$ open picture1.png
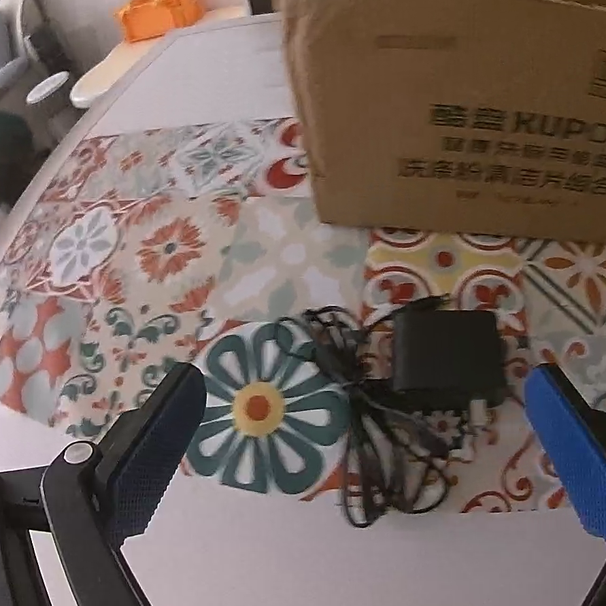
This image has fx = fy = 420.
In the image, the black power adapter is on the right.
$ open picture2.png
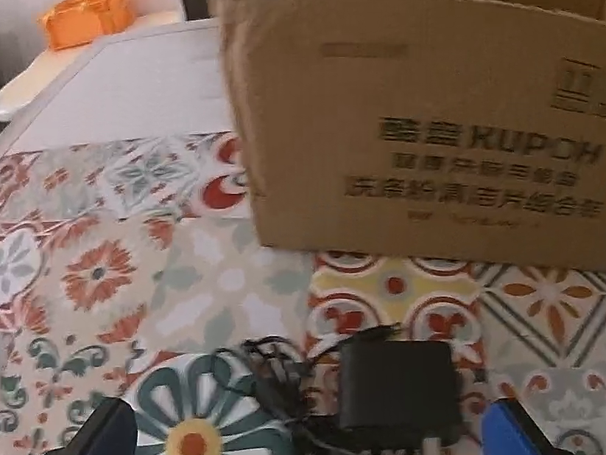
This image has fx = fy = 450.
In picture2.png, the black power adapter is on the right.
